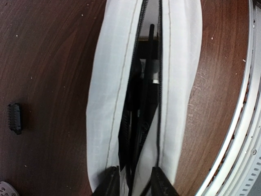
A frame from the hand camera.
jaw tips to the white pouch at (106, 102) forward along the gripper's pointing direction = 6 mm
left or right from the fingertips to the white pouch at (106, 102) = left
